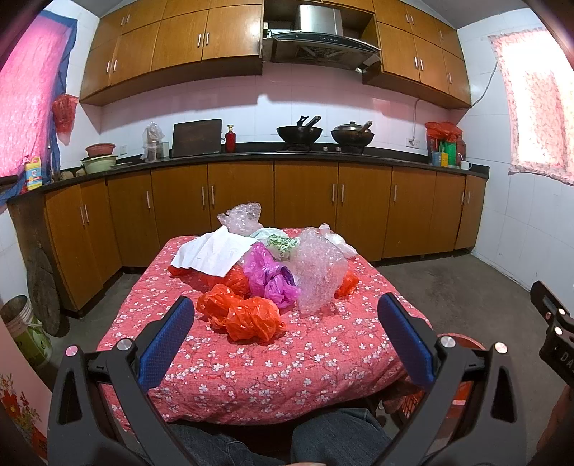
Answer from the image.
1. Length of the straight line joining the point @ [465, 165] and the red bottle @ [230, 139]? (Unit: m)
Estimated: 2.07 m.
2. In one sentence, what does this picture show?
A kitchen with wooden cabinets and a dark counter, seen from a gripper facing a table with a red floral cloth and a pile of plastic bags on it.
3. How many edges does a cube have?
Twelve edges
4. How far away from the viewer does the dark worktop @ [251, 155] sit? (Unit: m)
The depth is 1.16 m.
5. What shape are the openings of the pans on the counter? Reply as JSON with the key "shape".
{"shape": "round"}
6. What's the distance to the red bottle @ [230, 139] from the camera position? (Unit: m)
Roughly 1.55 m from the viewpoint.
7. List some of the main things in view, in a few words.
Cabinets, range hood, pans, table, plastic bags, curtains
